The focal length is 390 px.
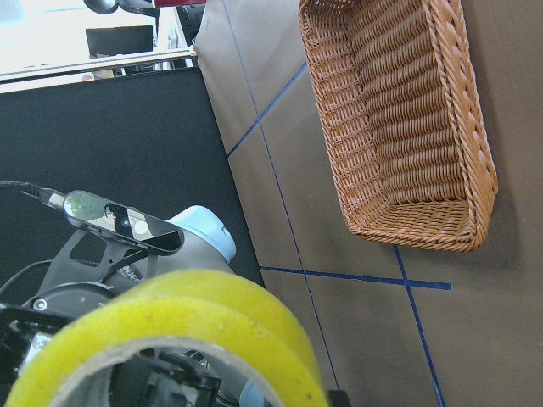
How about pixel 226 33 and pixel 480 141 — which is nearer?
pixel 480 141

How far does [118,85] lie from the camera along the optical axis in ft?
4.25

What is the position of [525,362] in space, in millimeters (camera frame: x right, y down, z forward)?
(278, 176, 428)

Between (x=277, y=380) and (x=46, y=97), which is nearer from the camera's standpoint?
(x=277, y=380)

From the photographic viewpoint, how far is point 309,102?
72.7cm

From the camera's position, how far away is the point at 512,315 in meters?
0.43

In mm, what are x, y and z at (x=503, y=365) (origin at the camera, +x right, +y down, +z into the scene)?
(271, 192, 458)

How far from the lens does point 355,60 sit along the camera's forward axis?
1.797 ft

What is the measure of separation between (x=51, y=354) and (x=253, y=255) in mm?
1268

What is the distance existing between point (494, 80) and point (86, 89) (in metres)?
1.23

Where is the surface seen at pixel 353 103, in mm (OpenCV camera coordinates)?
(115, -140, 557)

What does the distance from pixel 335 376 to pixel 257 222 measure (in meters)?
0.49

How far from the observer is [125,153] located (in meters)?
1.28

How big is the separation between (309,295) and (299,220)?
20.5cm

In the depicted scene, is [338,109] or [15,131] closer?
[338,109]

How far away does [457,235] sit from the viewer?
0.40m

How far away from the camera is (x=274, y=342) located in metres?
0.11

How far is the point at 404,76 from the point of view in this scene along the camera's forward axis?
473 mm

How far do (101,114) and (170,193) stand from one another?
0.33 meters

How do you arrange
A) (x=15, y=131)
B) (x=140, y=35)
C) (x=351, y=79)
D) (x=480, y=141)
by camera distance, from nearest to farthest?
1. (x=480, y=141)
2. (x=351, y=79)
3. (x=15, y=131)
4. (x=140, y=35)

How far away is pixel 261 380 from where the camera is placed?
10.8 cm

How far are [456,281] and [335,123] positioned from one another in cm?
26.4

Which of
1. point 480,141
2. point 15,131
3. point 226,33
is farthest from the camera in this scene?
point 15,131
